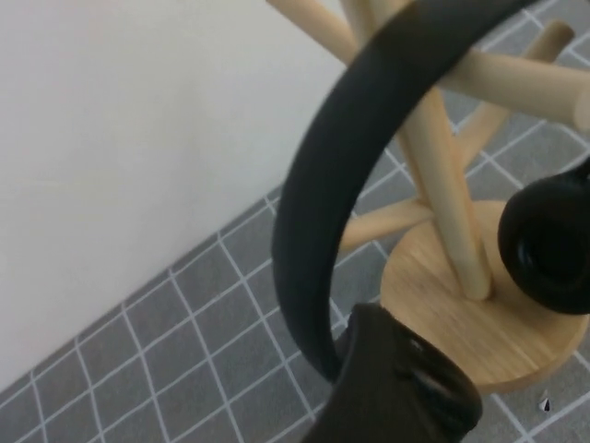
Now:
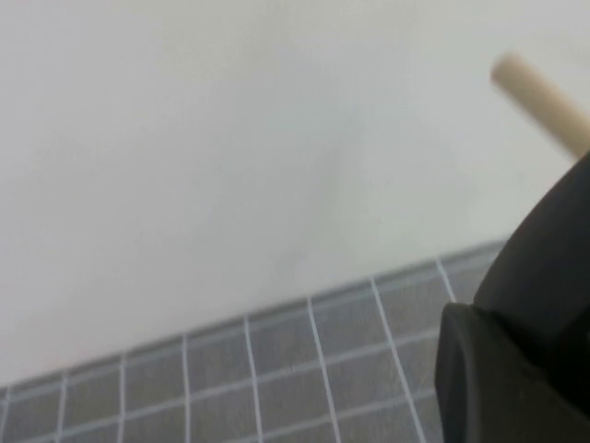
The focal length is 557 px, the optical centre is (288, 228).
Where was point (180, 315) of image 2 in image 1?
[108, 286]
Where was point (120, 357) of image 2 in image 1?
[75, 340]
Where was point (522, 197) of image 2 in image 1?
hidden
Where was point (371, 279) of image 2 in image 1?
[265, 195]
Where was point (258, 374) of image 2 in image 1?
[194, 310]
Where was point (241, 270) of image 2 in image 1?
[145, 228]
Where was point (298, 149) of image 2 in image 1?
[143, 107]
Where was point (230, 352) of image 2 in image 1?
[164, 300]
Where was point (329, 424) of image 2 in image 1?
[260, 324]
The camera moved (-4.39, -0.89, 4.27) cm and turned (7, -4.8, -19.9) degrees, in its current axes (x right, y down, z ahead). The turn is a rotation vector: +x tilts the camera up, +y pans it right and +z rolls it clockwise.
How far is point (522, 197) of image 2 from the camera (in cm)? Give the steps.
Same point in image 1: hidden, so can't triangulate
Depth ≈ 38.3 cm
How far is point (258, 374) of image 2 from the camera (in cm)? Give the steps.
Same point in image 1: (194, 310)
Lens distortion: small
Without the rotation = (194, 310) rotated by (-7, 4.8, 19.9) degrees = (205, 349)
Shift in x = 205 − 258 = -53 px
Pixels from centre = 205 − 288 = -83 px
Depth = (focal length × move right − pixels from centre × move ahead) / shift = (557 × (-4.39) − (-83) × 4.27) / (-53) = (-2445.23 − (-354.41)) / (-53) = -2090.82 / (-53) = 39.4 cm
